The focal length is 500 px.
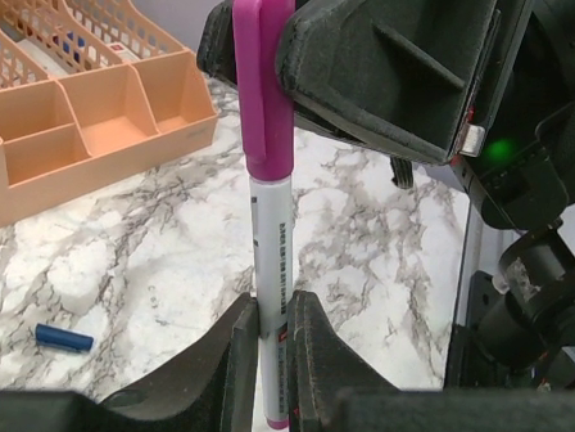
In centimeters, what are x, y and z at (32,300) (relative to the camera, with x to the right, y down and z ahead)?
(-20.2, 6.7, 39.8)

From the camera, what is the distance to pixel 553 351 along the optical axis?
443 millimetres

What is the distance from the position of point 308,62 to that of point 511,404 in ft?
0.26

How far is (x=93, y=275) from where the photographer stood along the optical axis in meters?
0.43

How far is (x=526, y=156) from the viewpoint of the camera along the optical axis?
25.3 centimetres

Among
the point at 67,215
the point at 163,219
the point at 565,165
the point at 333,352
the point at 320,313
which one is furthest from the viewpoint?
the point at 163,219

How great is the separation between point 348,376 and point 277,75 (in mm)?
57

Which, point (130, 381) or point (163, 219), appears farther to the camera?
point (163, 219)

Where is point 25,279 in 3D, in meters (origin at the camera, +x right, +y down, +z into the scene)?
(-0.213, 0.052, 0.409)

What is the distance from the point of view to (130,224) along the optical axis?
19.00 inches

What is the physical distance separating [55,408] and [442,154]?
0.14 metres

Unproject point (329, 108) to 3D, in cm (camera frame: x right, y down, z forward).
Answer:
(0.9, -2.3, 11.0)

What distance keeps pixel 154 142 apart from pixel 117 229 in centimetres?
10.4

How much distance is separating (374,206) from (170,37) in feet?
1.00

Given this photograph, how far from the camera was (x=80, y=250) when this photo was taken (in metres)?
0.45

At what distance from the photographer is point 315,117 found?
0.14 metres

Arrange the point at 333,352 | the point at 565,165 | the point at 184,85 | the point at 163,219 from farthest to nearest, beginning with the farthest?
the point at 184,85, the point at 163,219, the point at 565,165, the point at 333,352

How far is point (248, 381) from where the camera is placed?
11.1cm

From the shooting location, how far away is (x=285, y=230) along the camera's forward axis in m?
0.13

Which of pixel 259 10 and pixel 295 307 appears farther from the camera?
pixel 295 307

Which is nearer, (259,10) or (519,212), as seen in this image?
(259,10)

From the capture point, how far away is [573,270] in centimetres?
38.0

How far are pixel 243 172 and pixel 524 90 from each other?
0.37m
